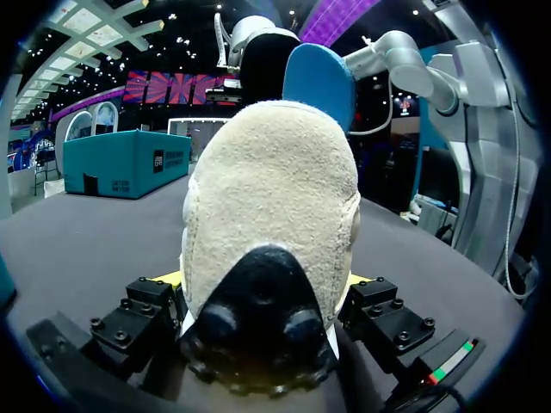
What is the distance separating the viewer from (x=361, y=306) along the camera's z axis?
0.200ft

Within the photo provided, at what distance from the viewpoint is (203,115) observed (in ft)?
16.682

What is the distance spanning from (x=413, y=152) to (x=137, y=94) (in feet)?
26.501

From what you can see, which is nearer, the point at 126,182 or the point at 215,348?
the point at 215,348

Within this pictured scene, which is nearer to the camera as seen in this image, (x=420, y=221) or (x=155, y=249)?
(x=155, y=249)

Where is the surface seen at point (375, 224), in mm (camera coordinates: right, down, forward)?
(209, 37, 314)

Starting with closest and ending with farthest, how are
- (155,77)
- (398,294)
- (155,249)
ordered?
(398,294) → (155,249) → (155,77)

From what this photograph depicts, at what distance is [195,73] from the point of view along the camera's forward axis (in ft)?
14.525

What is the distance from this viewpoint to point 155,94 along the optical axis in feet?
13.771

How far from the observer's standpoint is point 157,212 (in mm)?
260

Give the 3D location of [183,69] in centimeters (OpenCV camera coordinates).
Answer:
(-279.7, -446.9, 420.7)

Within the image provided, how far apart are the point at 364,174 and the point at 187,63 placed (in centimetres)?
659.5

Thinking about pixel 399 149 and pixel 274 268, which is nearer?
pixel 274 268

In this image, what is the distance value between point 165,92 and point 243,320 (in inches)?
258.07

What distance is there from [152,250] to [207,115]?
6.078m

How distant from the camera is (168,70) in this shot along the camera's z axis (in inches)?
158.67

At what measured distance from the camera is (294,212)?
47 millimetres

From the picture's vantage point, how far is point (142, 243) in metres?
0.167

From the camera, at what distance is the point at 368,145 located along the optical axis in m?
4.426

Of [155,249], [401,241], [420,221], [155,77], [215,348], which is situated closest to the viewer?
[215,348]

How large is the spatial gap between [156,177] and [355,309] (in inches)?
18.03

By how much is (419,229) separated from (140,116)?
669.2 cm

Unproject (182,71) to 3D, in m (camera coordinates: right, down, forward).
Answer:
(-2.846, -4.374, 4.227)
